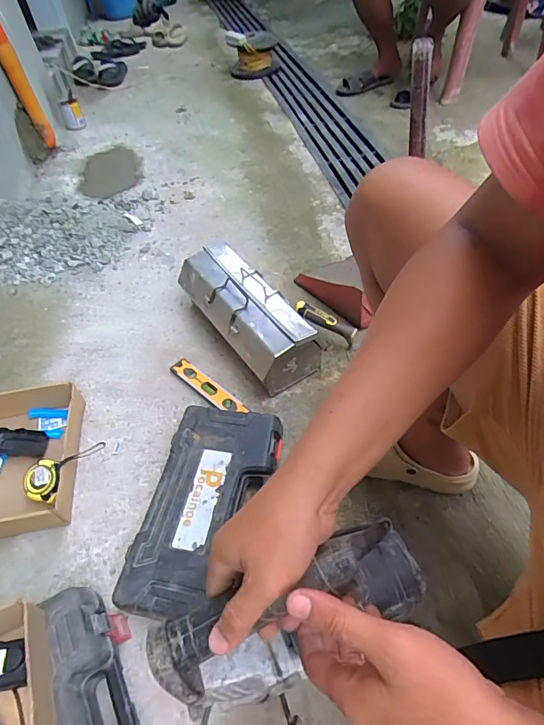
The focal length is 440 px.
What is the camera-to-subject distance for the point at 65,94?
1.78m

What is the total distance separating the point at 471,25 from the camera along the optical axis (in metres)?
1.42

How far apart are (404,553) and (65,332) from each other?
3.074ft

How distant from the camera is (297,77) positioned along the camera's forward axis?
188.0cm

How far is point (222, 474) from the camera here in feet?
2.42

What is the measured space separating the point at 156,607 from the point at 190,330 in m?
0.59

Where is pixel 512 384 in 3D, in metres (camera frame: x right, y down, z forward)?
(0.247, 0.023, 0.450)

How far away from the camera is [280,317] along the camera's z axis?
872 mm

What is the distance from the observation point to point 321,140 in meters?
1.60

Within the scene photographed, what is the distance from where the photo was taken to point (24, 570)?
2.372ft

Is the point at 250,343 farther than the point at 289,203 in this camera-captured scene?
No

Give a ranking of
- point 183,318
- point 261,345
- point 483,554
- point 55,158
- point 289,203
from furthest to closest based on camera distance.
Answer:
point 55,158, point 289,203, point 183,318, point 261,345, point 483,554

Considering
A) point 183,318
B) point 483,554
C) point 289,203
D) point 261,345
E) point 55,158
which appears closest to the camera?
point 483,554

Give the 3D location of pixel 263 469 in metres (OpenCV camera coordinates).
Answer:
(-0.014, 0.182, 0.747)

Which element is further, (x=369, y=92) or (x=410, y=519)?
(x=369, y=92)

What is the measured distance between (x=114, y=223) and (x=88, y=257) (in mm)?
148

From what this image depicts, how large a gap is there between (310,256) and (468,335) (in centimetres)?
88.9

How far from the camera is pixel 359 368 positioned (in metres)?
0.33

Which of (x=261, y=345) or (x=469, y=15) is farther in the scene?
(x=469, y=15)

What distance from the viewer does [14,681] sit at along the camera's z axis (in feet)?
1.70

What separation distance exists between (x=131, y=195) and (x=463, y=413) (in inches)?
52.22

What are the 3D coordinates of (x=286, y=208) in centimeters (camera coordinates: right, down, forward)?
(4.5, -47.3, 134.6)

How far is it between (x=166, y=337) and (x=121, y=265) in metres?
0.34
